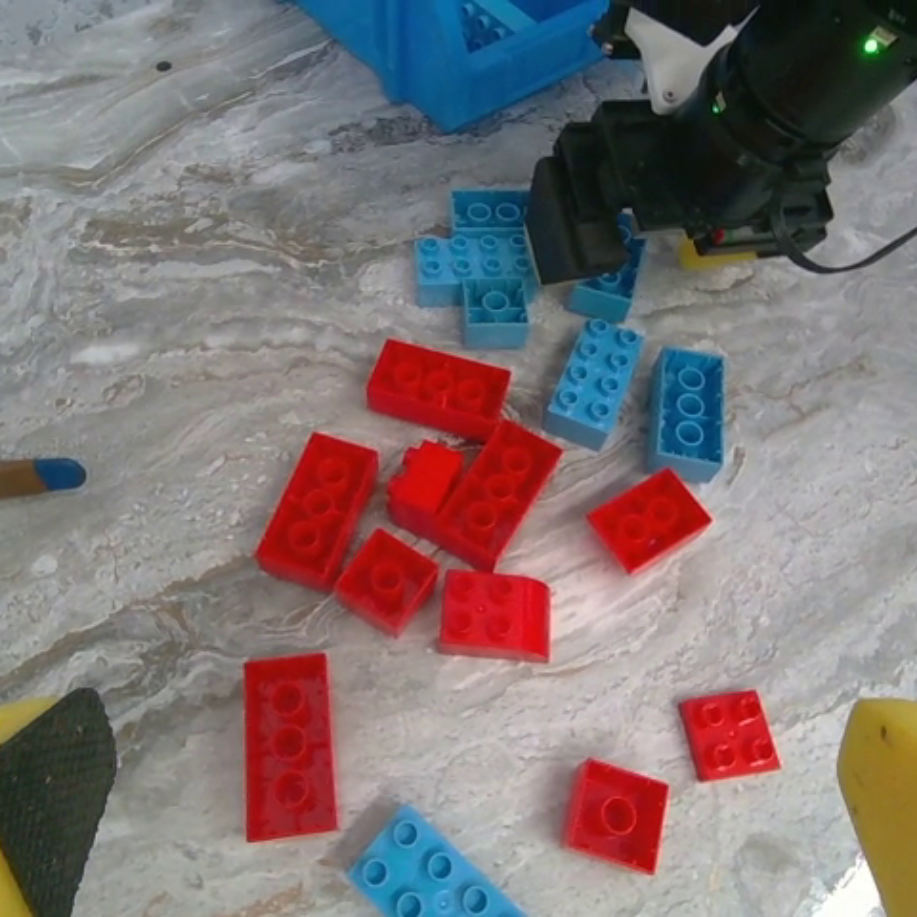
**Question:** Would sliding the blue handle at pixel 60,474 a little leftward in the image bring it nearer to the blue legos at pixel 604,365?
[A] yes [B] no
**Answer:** [B] no

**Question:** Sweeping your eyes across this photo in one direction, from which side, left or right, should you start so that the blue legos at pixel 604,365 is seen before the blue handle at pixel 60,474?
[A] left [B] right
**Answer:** [B] right

